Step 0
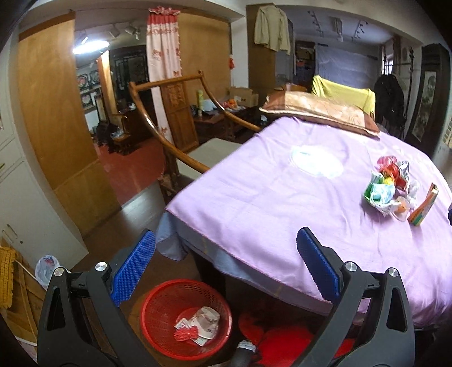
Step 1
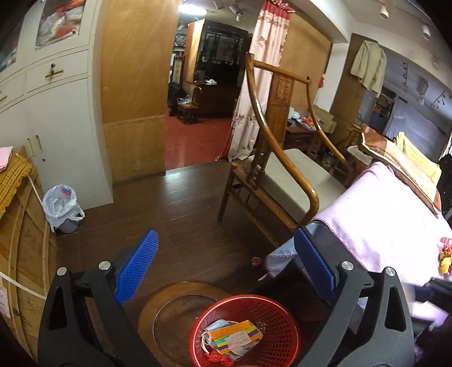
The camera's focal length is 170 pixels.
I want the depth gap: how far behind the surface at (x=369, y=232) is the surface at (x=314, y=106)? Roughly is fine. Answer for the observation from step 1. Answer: By about 195cm.
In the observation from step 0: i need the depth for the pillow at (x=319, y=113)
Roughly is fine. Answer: 65cm from the camera.
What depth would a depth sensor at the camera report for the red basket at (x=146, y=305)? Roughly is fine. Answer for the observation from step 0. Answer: It's about 30cm away.
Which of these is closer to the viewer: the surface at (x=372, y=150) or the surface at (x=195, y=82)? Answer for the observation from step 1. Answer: The surface at (x=372, y=150) is closer.
